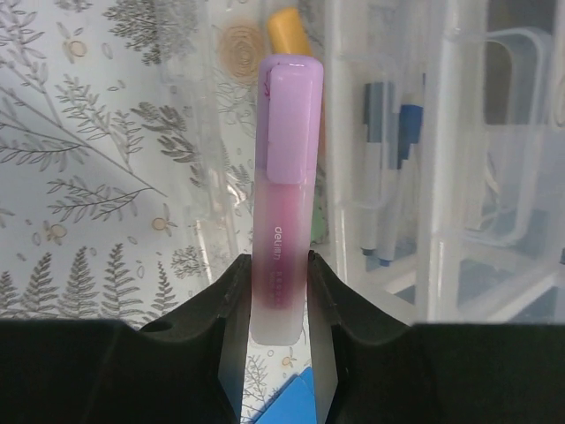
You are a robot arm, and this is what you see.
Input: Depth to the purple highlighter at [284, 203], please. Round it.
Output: It's roughly 5 in from the lens.
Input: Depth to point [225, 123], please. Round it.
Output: It's roughly 9 in from the lens.
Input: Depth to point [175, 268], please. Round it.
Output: It's roughly 9 in from the lens.
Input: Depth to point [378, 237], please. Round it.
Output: It's roughly 9 in from the lens.
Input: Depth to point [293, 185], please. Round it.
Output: It's roughly 5 in from the lens.
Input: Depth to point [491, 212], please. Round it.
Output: It's roughly 6 in from the lens.
